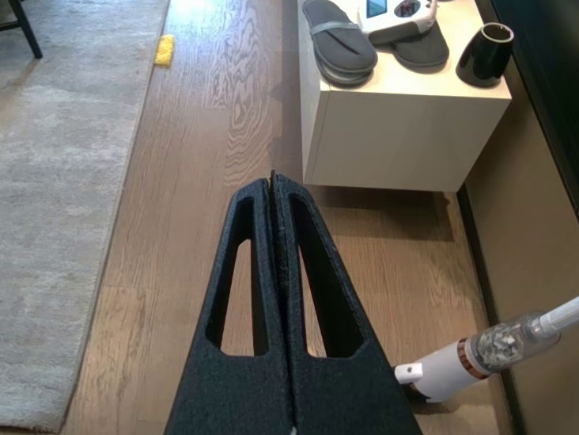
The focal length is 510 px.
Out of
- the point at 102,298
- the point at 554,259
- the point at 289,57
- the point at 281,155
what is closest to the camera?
the point at 554,259

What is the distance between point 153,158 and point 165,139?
8.0 cm

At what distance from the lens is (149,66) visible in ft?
5.287

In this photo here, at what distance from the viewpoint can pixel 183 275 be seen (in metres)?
1.191

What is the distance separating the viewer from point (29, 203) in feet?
4.104

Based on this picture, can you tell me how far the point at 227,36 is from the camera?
1758 millimetres

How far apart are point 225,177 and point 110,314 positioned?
0.486 meters

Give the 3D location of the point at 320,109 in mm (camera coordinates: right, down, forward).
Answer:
(58, -225, 1069)

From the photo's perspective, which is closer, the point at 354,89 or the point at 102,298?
the point at 354,89

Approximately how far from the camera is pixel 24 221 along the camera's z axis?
47.91 inches

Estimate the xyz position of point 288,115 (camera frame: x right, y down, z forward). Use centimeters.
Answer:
(-1.4, -31.3, 155.6)

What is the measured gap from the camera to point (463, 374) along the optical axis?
3.100 ft

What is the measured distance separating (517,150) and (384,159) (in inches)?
11.03

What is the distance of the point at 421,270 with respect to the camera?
50.77 inches

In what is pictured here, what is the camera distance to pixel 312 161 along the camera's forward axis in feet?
3.924

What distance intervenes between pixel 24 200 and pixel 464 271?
44.99 inches

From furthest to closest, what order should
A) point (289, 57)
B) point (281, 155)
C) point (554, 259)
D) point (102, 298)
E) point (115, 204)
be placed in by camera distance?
point (289, 57) > point (281, 155) > point (115, 204) > point (102, 298) > point (554, 259)

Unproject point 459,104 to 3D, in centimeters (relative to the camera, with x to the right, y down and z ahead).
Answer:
(34.2, -23.2, 108.7)

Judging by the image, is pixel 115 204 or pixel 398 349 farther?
pixel 115 204

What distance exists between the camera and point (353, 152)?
117.9 cm

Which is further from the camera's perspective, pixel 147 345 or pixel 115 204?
pixel 115 204

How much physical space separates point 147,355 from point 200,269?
0.805 feet

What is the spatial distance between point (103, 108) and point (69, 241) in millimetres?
485
